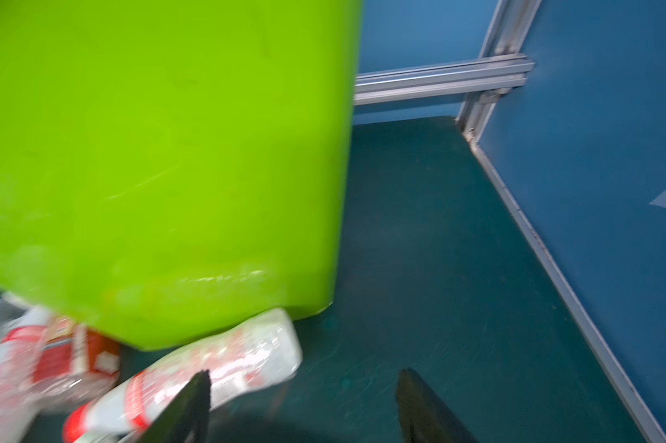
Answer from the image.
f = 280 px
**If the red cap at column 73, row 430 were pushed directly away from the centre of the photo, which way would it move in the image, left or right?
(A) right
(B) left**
B

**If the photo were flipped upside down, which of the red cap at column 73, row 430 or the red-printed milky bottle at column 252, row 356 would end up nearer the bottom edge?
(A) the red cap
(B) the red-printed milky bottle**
B

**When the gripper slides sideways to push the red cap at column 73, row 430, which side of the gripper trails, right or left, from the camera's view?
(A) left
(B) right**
B

